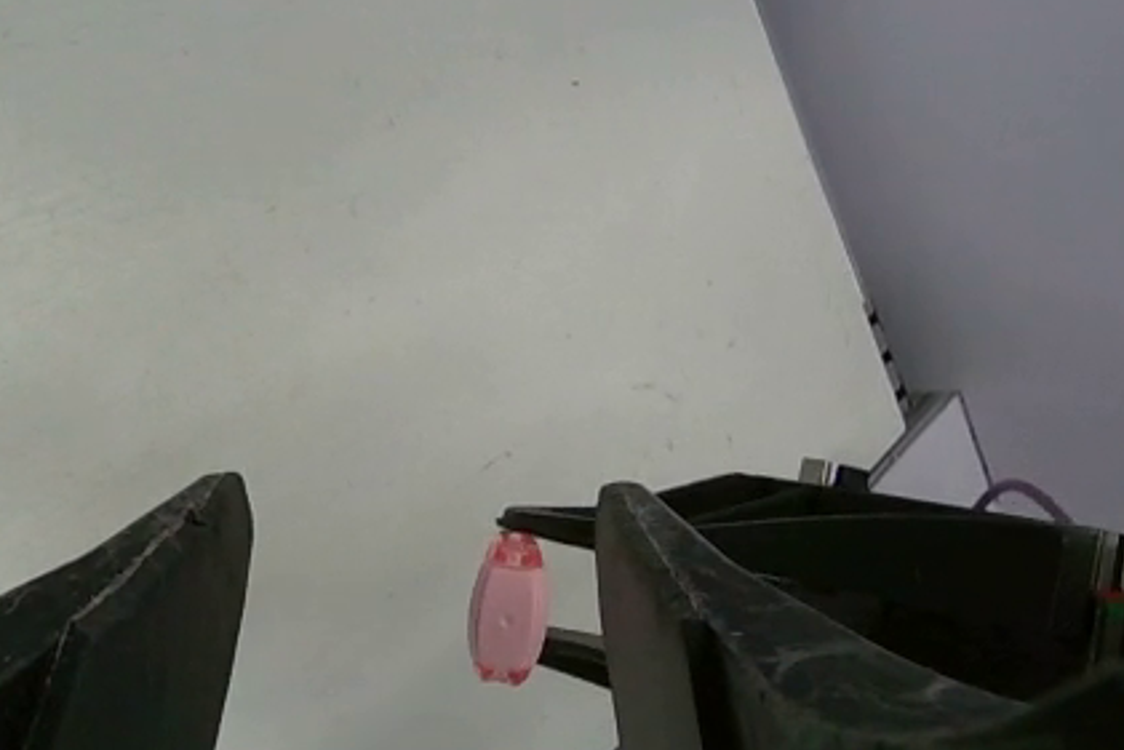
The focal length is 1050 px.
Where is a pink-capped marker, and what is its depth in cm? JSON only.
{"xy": [511, 593], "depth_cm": 19.4}
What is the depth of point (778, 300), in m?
0.643
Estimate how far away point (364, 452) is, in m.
0.438
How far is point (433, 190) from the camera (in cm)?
47.8
